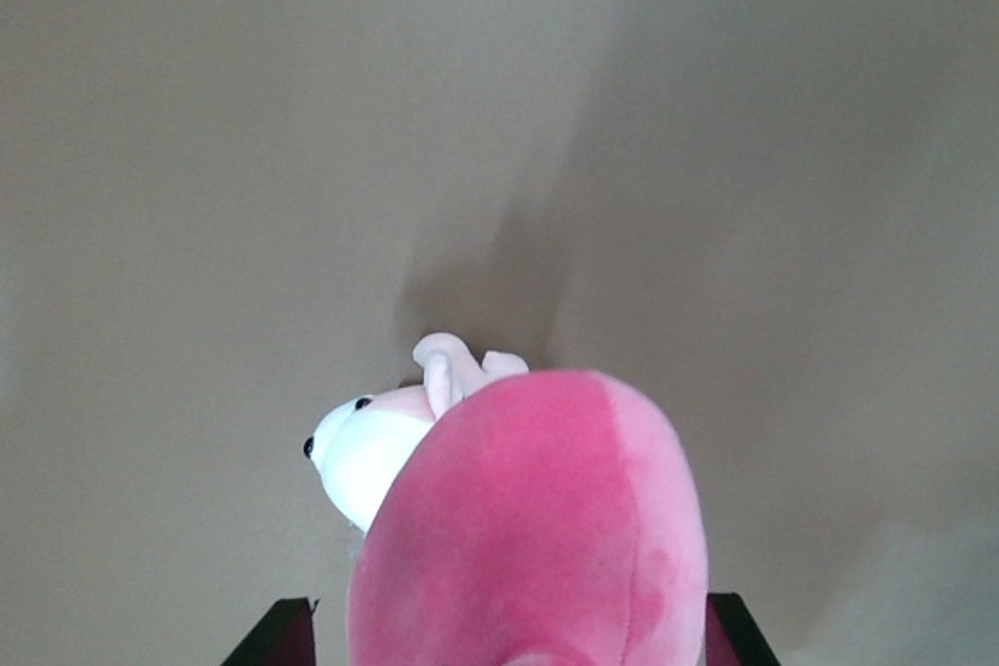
Along the gripper's pointing direction, the small pale pink-and-white puppy plush at (x=364, y=441) lies ahead of the fingertips by twenty-four centimetres.
Along the gripper's pointing direction, the toy at (x=527, y=591) lies ahead of the fingertips by one centimetre.
Seen from the wrist camera, the small pale pink-and-white puppy plush at (x=364, y=441) is offset from the fingertips by ten centimetres left.
